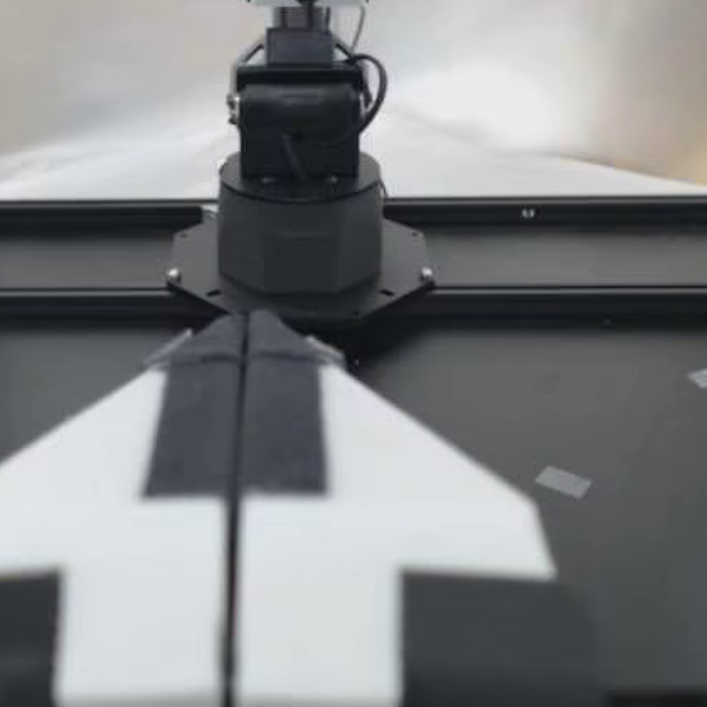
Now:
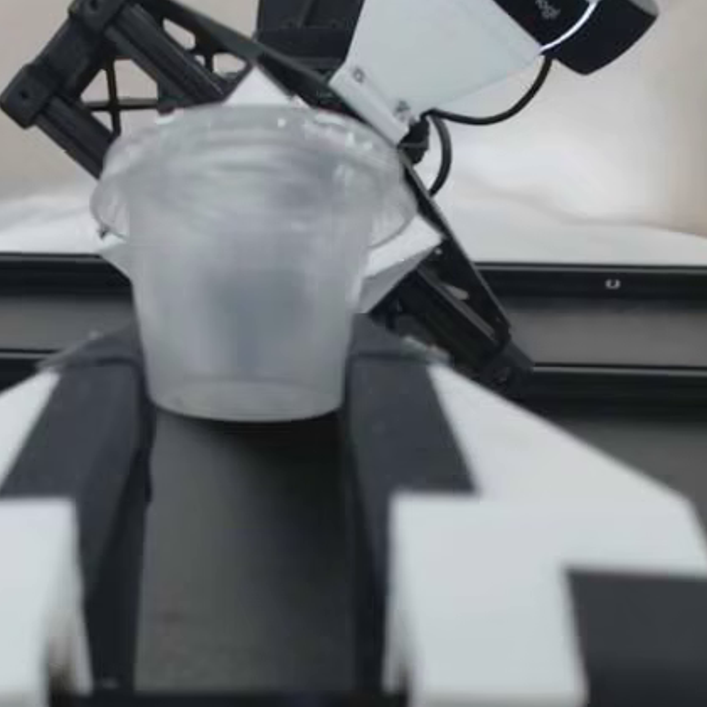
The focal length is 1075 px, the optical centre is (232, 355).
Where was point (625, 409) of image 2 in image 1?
[531, 321]
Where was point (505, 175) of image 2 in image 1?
[442, 116]
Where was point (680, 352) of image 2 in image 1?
[580, 271]
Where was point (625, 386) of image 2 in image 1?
[531, 303]
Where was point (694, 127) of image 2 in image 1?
[601, 72]
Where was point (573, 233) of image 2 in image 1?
[499, 166]
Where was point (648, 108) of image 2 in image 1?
[562, 57]
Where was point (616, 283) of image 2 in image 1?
[531, 213]
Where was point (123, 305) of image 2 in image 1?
[121, 244]
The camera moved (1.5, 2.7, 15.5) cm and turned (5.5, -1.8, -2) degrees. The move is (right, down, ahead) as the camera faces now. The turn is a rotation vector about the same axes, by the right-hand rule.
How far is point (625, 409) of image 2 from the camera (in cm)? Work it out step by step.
Match in image 1: (531, 321)
Lens distortion: small
With the camera's turn undone = (531, 321) rotated by (-5.5, 1.8, 2) degrees = (568, 436)
Shift in x = 568 - 625 = -57 px
Pixels from centre = 568 - 232 = 336 px
Depth = (focal length * move right - pixels from centre * move ahead) / shift = (1075 * 1.5 - 336 * 15.5) / (-57) = (1612.5 - 5208) / (-57) = -3595.5 / (-57) = 63.1 cm
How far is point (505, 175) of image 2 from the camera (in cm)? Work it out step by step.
Match in image 1: (442, 116)
Lens distortion: small
With the camera's turn undone = (442, 116) rotated by (-5.5, 1.8, 2) degrees = (480, 229)
Shift in y = 229 - 175 = 54 px
Pixels from centre = 229 - 355 = -126 px
Depth = (focal length * move down - pixels from centre * move ahead) / shift = (1075 * 2.7 - (-126) * 15.5) / 54 = (2902.5 - (-1953)) / 54 = 4855.5 / 54 = 89.9 cm
